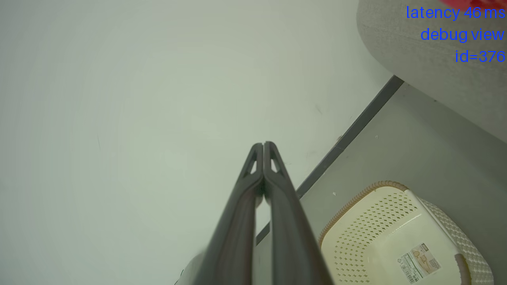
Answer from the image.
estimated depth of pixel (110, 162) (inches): 27.1
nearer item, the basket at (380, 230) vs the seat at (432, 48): seat
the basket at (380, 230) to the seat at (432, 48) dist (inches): 17.3
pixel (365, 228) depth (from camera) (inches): 18.5
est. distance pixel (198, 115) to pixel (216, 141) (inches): 4.5
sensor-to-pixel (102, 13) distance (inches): 15.9
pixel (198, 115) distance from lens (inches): 23.3
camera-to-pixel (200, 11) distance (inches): 16.6
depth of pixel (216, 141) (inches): 26.0
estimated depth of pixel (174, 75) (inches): 20.1
